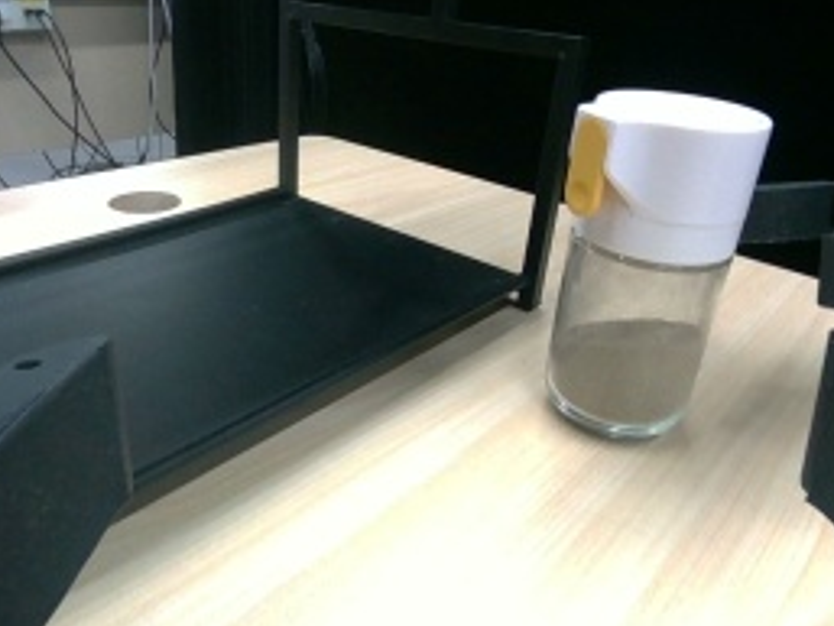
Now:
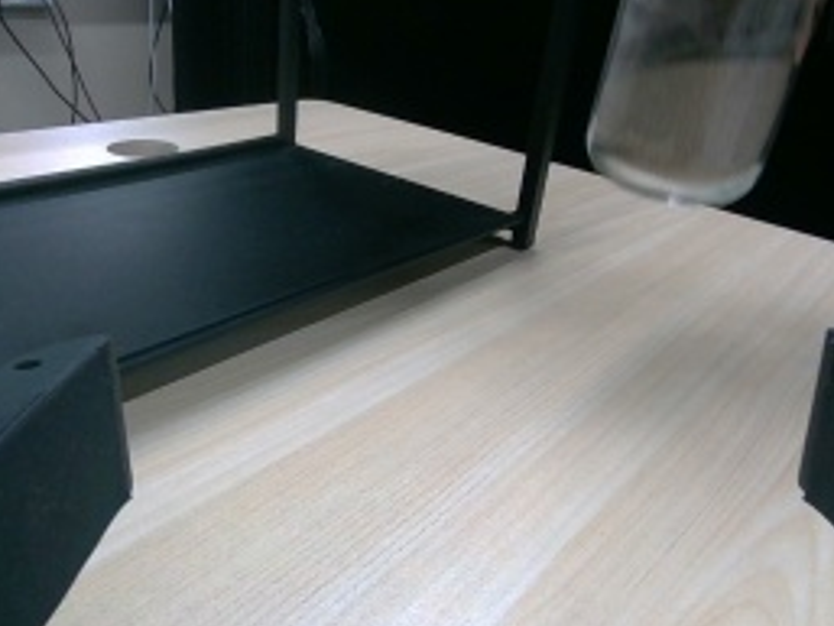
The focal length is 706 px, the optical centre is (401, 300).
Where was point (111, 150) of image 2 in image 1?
[113, 206]
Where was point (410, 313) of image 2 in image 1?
[419, 393]
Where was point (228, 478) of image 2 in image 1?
[239, 609]
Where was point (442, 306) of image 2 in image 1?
[451, 383]
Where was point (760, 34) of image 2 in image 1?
moved
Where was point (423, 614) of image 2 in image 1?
out of view
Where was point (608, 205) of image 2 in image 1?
hidden
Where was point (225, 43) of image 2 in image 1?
[225, 65]
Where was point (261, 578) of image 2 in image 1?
out of view
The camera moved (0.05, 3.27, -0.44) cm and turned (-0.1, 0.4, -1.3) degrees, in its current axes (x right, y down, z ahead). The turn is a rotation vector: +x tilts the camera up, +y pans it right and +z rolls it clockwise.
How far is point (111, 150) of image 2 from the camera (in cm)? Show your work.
Match in image 1: (113, 206)
Lens distortion: small
Without the rotation = (113, 206) rotated by (0.1, -0.4, 1.3) degrees = (109, 198)
Disparity in y = 198 - 150 = 48 px
Pixels from centre = 198 - 300 = -102 px
Depth = (focal length × move down - pixels from centre × move ahead) / disparity = (706 × 3.27 - (-102) × (-0.44)) / 48 = (2308.62 - 44.88) / 48 = 2263.74 / 48 = 47.2 cm
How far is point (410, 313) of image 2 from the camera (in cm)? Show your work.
Match in image 1: (419, 393)
Lens distortion: small
Without the rotation = (419, 393) rotated by (0.1, -0.4, 1.3) degrees = (412, 392)
Disparity in y = 392 - 313 = 79 px
Pixels from centre = 392 - 300 = 92 px
Depth = (focal length × move down - pixels from centre × move ahead) / disparity = (706 × 3.27 - 92 × (-0.44)) / 79 = (2308.62 - (-40.48)) / 79 = 2349.1 / 79 = 29.7 cm
